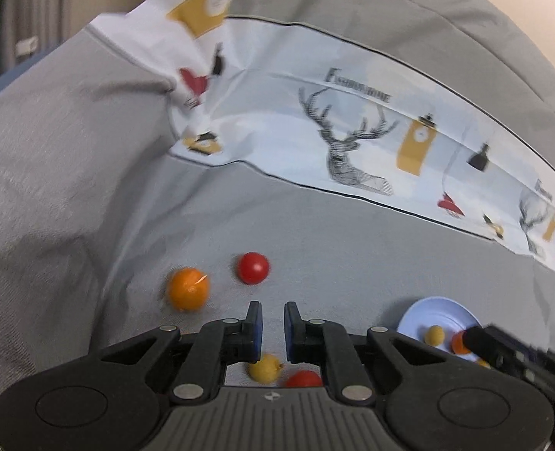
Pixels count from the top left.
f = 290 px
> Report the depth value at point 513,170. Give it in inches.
Maybe 20.2 in.
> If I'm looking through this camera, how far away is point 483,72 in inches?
Close to 15.7 in.
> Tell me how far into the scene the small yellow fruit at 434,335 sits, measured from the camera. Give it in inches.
Its depth is about 11.4 in.
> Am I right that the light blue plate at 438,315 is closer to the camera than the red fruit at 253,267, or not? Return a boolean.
False
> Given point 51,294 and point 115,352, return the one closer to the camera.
Point 115,352 is closer to the camera.
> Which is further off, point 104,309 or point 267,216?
I'd go with point 267,216.
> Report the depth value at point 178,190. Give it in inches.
13.4 in, roughly.
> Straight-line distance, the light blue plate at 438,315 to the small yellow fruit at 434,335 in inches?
About 1.8 in apart.
